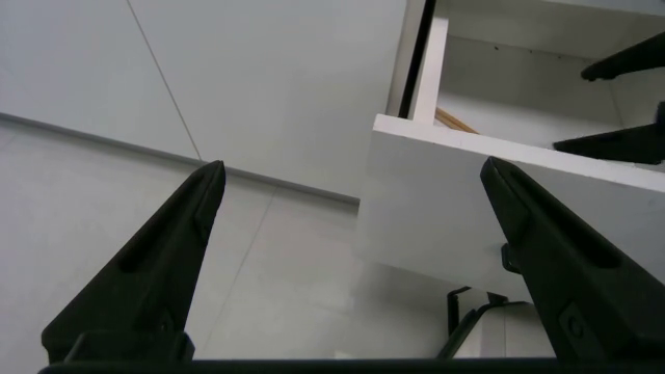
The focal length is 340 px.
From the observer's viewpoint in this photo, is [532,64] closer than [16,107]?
Yes

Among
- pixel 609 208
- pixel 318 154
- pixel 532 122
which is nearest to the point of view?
pixel 609 208

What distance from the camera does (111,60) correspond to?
593mm

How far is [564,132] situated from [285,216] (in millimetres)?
575

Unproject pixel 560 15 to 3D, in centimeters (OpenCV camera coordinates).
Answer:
(34.3, -26.2, 49.9)

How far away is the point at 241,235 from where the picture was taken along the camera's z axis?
30.77 inches

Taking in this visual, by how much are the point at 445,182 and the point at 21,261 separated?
0.923m

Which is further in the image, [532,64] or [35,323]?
[35,323]

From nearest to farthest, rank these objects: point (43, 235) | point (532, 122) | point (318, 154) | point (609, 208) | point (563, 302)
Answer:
point (563, 302)
point (609, 208)
point (532, 122)
point (318, 154)
point (43, 235)

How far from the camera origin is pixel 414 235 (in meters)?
0.338

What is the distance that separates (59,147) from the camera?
93.9cm

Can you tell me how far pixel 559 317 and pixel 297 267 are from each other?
675 millimetres

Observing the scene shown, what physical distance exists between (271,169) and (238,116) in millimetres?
147

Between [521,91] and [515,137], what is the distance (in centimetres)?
9.7

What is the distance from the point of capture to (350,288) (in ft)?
2.352

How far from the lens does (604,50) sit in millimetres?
526

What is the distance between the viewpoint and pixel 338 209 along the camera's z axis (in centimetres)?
82.7

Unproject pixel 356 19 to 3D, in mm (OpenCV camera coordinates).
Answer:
(31, -207, 406)

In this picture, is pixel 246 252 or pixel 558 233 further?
pixel 246 252

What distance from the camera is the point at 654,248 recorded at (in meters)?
0.252

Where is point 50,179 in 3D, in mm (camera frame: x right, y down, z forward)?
(-736, -29, 873)

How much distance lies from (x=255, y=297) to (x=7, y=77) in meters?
0.720

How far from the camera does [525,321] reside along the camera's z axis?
451 mm
